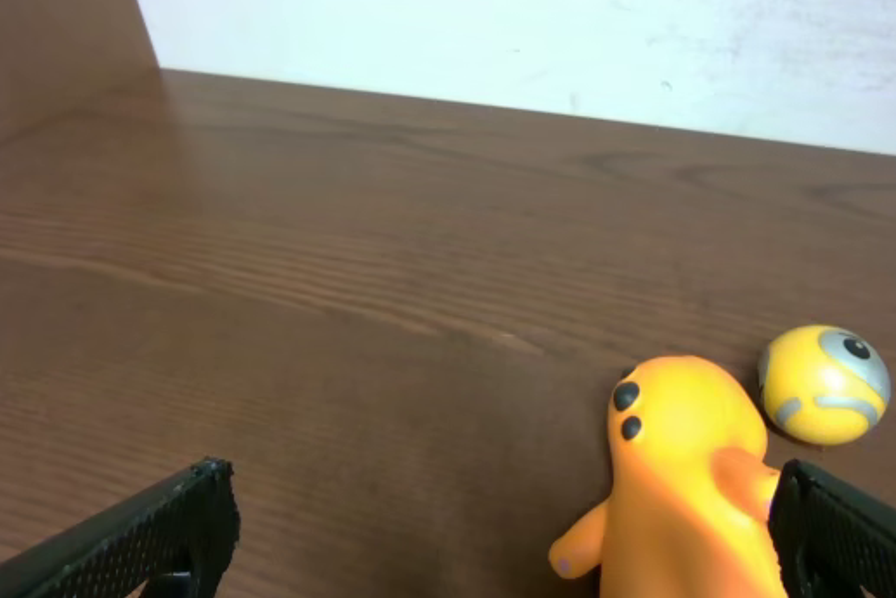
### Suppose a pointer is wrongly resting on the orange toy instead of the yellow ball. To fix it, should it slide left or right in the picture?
right

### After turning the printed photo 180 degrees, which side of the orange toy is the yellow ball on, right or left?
left

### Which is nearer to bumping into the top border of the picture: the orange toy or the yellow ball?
the yellow ball

